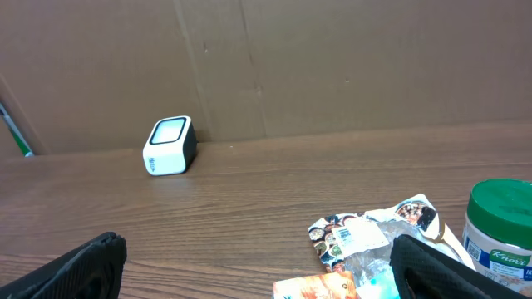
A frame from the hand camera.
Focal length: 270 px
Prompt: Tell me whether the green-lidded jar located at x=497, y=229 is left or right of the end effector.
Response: right

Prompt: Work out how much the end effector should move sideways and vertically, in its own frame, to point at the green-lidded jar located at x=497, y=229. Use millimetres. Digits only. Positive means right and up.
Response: (192, -81)

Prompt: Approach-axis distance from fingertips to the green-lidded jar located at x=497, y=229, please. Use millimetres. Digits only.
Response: 102

